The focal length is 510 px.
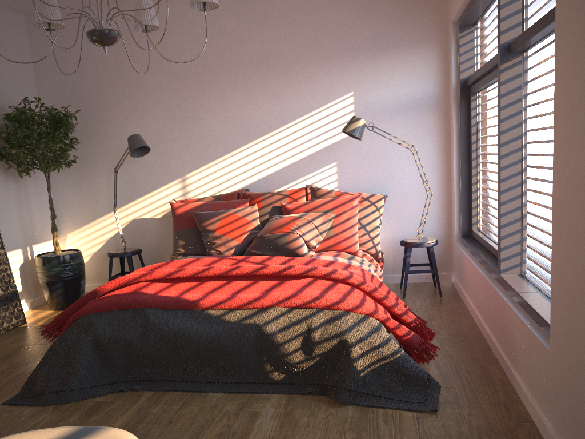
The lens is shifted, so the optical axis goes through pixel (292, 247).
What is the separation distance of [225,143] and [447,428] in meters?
3.58

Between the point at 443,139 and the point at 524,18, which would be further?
the point at 443,139

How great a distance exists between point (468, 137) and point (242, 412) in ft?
10.3

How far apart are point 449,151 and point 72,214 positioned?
3.96m

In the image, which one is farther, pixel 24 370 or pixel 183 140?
pixel 183 140

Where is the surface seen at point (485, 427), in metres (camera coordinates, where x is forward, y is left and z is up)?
(2.35, -0.89, -0.83)

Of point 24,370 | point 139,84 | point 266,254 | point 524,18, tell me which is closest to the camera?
point 524,18

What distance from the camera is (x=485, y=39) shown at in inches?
152

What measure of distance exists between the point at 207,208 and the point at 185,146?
88 centimetres

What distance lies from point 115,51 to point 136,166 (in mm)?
1148

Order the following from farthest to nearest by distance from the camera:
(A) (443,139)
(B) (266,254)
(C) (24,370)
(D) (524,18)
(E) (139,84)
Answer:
(E) (139,84)
(A) (443,139)
(B) (266,254)
(C) (24,370)
(D) (524,18)

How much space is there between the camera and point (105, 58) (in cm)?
510

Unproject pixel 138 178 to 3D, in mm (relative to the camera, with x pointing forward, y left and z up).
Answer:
(5276, 1606, 722)

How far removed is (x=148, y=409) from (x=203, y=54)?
3522 millimetres

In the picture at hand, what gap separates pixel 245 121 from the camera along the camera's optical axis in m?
4.99

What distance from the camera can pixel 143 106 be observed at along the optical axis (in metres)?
5.13

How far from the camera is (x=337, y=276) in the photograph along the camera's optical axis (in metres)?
3.06

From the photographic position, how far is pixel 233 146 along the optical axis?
5.05 metres

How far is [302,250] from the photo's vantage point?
394 centimetres

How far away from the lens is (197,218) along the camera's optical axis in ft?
14.6

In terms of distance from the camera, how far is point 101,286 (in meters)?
3.33

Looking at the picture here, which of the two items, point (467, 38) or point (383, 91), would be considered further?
point (383, 91)

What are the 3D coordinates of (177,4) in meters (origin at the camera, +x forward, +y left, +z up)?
(4.89, 1.11, 2.34)
